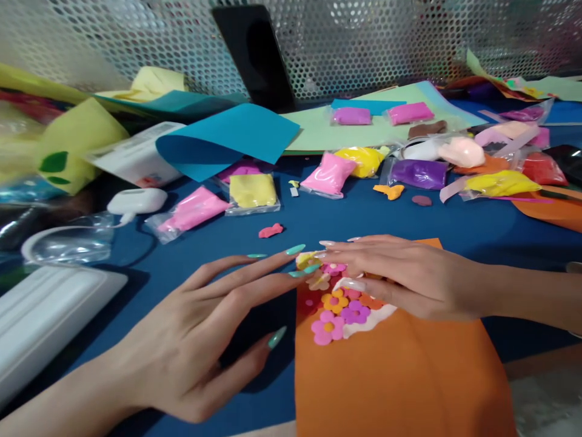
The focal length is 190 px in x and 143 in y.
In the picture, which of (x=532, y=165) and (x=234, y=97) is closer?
(x=532, y=165)

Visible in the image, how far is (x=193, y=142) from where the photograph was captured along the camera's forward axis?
0.887 feet

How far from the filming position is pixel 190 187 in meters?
0.329

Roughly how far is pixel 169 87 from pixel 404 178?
0.430 metres

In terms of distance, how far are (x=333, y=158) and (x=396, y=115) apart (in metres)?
0.191

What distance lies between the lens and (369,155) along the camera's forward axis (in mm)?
231

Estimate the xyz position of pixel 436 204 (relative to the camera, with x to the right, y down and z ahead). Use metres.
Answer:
(0.169, -0.022, 0.189)

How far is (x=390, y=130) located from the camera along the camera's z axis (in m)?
0.292

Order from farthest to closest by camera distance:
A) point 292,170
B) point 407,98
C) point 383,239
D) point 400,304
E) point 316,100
point 316,100 > point 407,98 > point 292,170 > point 383,239 > point 400,304

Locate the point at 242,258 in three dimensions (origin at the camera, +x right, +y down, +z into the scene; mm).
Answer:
(-36, 42, 174)

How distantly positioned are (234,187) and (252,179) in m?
0.026

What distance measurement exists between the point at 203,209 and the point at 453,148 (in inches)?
12.80

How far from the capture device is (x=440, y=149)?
0.677 ft

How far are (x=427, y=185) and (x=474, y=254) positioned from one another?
0.119 metres

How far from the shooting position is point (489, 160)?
186 mm

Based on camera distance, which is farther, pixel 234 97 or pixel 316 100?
pixel 316 100

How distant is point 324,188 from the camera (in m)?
0.234

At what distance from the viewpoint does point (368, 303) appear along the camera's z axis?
152 mm

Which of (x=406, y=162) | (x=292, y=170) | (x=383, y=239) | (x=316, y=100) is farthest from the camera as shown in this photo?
(x=316, y=100)

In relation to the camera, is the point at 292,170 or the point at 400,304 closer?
the point at 400,304

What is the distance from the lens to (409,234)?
0.177 meters

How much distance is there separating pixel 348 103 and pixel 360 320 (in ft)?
1.537

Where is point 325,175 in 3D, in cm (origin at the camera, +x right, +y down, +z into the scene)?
(4.2, -6.8, 23.0)
